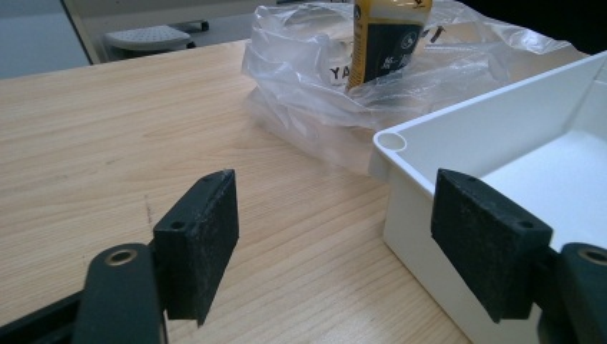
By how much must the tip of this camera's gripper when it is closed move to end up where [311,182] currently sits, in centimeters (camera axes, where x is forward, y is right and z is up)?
(14.8, -0.3, -0.1)

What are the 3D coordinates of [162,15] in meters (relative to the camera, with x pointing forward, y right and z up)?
(1.234, -0.566, 0.629)

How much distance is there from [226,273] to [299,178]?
9.9 centimetres

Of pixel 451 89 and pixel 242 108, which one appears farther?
pixel 242 108

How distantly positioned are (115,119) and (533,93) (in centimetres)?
38.1

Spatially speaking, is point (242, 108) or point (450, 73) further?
point (242, 108)

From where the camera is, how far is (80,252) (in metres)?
0.206

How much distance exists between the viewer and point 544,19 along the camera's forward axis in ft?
3.336

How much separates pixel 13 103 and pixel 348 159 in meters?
0.357

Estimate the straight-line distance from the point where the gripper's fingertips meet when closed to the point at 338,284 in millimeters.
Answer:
106

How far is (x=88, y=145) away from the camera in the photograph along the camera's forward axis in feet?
0.929

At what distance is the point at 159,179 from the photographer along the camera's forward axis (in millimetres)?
257

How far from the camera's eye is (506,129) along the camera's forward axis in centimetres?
25.3

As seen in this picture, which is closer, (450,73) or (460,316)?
(460,316)

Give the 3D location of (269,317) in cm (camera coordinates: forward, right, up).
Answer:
(18.1, -2.0, -8.5)

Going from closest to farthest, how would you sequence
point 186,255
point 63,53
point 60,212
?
point 186,255
point 60,212
point 63,53

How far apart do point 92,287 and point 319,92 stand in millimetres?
167

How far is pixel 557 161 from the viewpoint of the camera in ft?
0.966

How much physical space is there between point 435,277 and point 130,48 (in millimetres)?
1923

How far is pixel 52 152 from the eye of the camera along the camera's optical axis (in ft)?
0.903

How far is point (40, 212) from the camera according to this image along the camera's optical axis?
0.228 metres

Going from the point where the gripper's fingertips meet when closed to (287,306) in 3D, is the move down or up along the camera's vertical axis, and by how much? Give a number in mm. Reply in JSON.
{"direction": "down", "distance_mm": 73}

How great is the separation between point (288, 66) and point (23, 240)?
0.220 metres

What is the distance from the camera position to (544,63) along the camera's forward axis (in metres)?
0.309

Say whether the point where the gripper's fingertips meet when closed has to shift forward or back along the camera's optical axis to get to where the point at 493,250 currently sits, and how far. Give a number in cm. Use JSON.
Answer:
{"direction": "back", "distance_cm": 3.8}

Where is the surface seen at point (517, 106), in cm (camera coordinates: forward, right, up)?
(24.4, 16.9, 5.2)

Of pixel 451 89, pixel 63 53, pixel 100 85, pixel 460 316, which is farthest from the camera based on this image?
pixel 63 53
